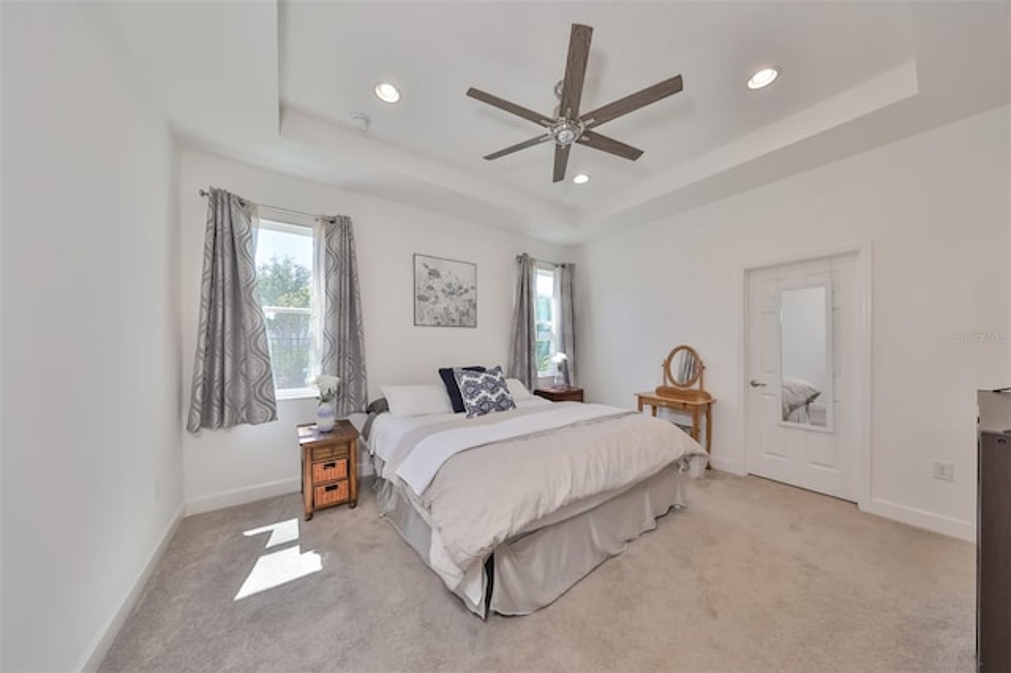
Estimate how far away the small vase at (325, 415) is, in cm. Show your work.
Endpoints: (325, 402), (325, 432)
Physical size: about 23.6 cm
Size in pixels = 432 - 402 = 30 px
Focal length: about 350 px
Depth = focal length * physical size / size in pixels = 350 * 23.6 / 30 = 275.3 cm
